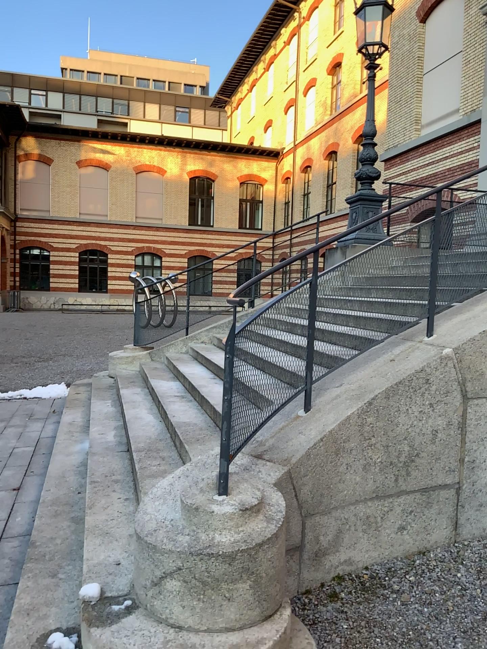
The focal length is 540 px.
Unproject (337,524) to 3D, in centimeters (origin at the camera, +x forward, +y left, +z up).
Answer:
(307, -54, -118)

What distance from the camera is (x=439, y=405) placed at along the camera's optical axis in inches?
133

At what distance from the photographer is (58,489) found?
4000mm

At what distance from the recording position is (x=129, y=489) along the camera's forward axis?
3.53 m

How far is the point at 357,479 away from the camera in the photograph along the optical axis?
313cm

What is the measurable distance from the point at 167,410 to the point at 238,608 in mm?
2590

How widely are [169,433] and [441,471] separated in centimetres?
196

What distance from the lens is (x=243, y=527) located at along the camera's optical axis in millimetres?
2242

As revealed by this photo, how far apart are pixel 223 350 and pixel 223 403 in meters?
0.34

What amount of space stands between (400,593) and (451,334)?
1.61 m

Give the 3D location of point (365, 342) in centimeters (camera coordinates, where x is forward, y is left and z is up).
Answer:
(349, -80, -16)

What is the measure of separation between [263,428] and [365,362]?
0.89 meters

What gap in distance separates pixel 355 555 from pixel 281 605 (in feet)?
3.19

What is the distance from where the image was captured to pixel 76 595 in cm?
238

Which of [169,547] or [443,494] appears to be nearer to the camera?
[169,547]

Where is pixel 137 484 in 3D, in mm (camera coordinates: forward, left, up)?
(3568, 700, -1107)

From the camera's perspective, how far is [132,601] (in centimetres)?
233

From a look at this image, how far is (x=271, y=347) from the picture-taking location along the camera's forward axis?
3.06 meters

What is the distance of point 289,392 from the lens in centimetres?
315
